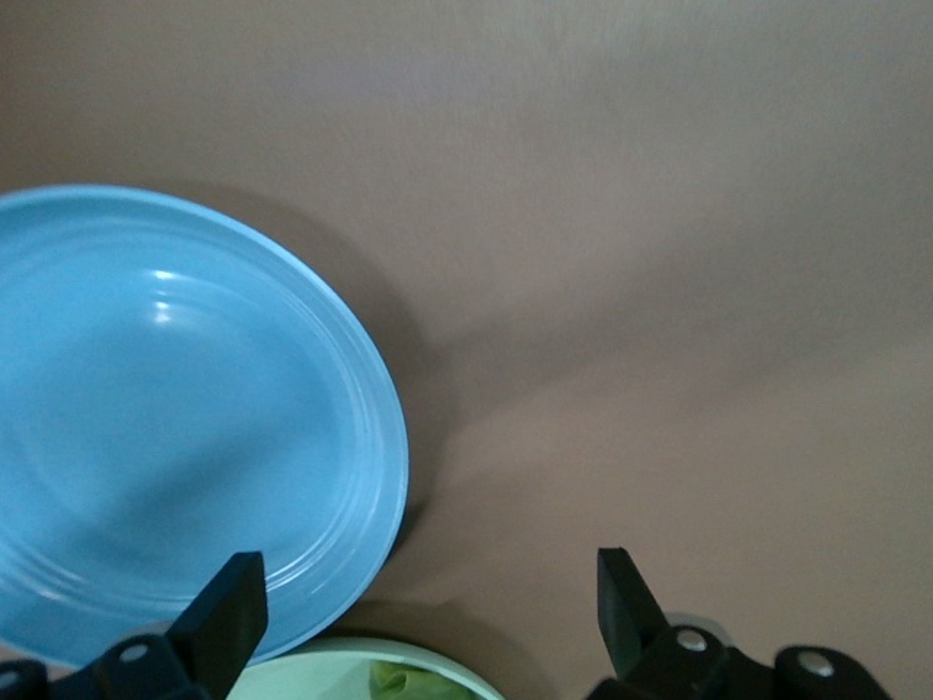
1. How much more forward travel do the fingers need to be level with the wrinkly green lettuce? (Unit: inches)
Looks like 2.9 inches.
2. Does reaching the plate at (201,411) mean moving the hand left or right?
It's left for the plate at (201,411).
3. Is my end effector aligned on the wrinkly green lettuce inside 2 inches? Yes or no?
no
4. Say the depth of the plate at (201,411). (Unit: inches)
Somewhere near 8.7 inches.
